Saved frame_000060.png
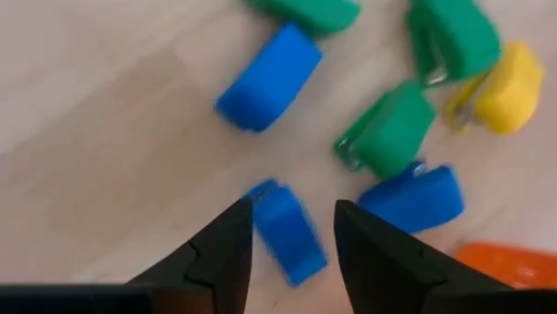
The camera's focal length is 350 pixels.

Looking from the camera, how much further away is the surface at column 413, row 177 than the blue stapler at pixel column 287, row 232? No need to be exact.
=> Approximately 22 millimetres.
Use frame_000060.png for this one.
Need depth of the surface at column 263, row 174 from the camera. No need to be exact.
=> Approximately 136 millimetres.
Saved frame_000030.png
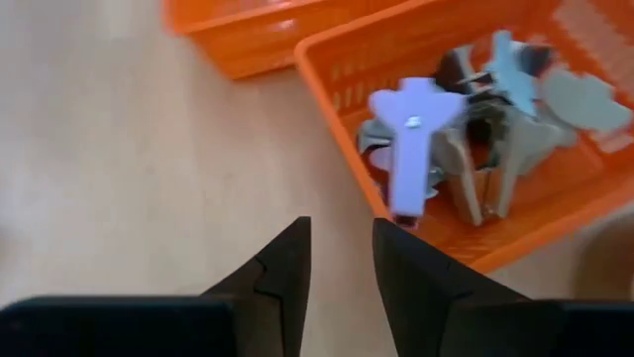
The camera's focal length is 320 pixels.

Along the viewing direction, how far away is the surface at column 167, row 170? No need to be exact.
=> Approximately 180 millimetres.
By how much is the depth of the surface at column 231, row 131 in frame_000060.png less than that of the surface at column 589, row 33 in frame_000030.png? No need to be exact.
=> 22 millimetres.
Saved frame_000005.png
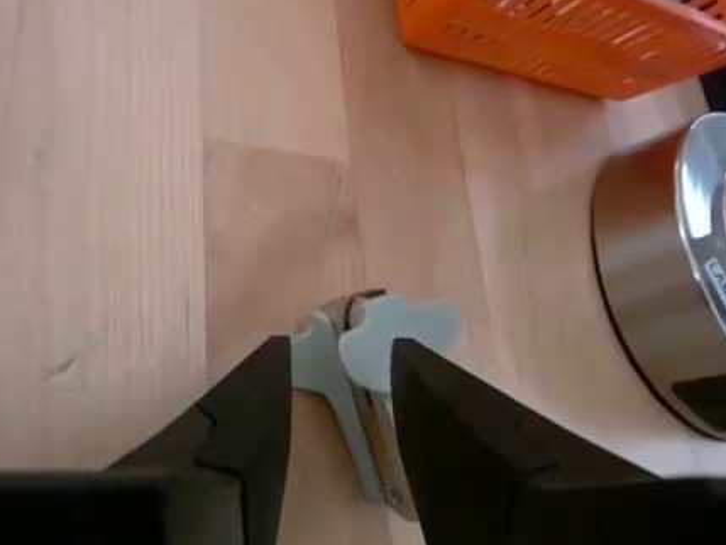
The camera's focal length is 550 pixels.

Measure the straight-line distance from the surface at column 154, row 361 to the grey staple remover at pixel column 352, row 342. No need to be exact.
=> Approximately 45 millimetres.
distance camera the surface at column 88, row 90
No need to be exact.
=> Approximately 128 millimetres.
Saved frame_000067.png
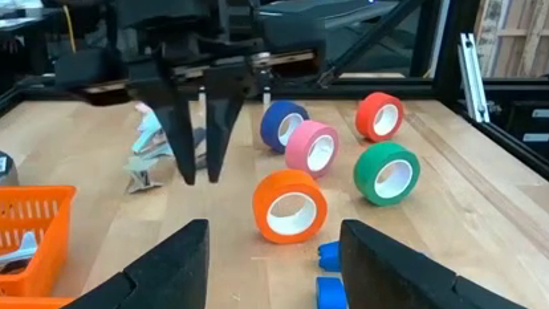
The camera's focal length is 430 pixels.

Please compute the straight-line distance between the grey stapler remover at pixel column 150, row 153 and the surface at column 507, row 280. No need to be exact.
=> Approximately 388 millimetres.
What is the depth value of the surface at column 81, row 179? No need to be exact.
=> Approximately 466 millimetres.
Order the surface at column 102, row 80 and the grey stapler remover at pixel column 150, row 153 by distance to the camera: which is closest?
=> The surface at column 102, row 80.
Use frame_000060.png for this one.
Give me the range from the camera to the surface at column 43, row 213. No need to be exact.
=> Approximately 116 millimetres.
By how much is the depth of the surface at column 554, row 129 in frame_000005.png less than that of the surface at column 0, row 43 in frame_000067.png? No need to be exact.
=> 1470 millimetres.
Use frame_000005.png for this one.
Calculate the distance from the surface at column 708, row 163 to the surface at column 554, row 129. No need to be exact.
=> Approximately 55 millimetres.
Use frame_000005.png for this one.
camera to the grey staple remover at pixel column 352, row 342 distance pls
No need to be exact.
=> Approximately 123 millimetres.
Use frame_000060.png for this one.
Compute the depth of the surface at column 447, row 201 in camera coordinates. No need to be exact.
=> Approximately 135 millimetres.
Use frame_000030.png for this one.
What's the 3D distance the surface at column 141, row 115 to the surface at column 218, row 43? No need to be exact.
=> Approximately 74 millimetres.
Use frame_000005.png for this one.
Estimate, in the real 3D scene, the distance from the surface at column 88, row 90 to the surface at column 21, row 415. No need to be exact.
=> Approximately 78 millimetres.
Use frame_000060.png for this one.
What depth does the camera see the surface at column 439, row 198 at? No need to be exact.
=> Approximately 134 millimetres.
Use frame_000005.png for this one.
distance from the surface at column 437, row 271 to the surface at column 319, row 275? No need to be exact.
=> Approximately 43 millimetres.
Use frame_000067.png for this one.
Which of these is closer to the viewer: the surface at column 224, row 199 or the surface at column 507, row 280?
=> The surface at column 507, row 280.
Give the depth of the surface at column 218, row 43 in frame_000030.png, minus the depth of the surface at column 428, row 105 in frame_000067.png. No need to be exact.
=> -615 millimetres.
